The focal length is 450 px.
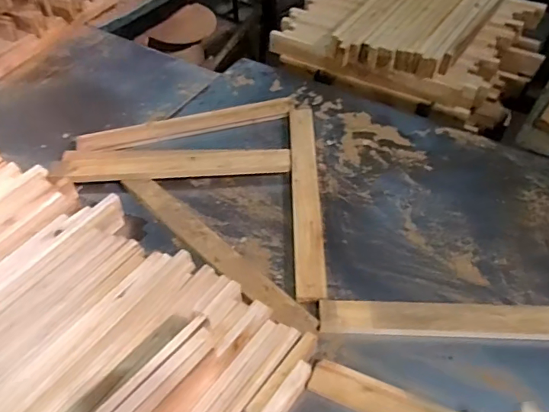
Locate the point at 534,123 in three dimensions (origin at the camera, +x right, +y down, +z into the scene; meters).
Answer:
(0.571, -0.176, 1.110)

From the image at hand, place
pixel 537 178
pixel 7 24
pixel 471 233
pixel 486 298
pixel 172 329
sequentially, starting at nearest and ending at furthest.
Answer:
pixel 172 329 < pixel 486 298 < pixel 471 233 < pixel 537 178 < pixel 7 24

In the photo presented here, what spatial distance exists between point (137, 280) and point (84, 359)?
15.4 cm

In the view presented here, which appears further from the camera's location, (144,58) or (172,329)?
(144,58)

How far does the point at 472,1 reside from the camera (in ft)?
4.36

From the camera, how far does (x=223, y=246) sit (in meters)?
0.81

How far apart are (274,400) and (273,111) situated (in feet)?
2.27

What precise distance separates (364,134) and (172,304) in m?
0.61

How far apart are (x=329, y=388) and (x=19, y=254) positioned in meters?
0.59

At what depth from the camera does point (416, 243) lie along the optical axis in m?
0.86

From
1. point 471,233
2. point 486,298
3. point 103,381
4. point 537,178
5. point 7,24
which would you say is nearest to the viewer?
point 103,381

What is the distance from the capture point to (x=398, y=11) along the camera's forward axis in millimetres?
1290

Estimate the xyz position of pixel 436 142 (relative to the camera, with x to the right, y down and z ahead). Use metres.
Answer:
(0.351, -0.134, 1.069)

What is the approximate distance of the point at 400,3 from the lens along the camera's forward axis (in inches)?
51.88

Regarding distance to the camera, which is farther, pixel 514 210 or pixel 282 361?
pixel 514 210

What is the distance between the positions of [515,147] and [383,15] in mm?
490

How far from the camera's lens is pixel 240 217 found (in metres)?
0.90

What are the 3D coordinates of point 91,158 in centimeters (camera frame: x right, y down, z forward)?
(-40.0, -10.2, 96.5)

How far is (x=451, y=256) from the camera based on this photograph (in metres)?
0.84

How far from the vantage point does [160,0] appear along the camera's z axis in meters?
1.73

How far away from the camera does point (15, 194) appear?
88.2 centimetres

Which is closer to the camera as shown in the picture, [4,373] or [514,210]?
[4,373]

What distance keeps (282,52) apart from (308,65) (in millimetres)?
87
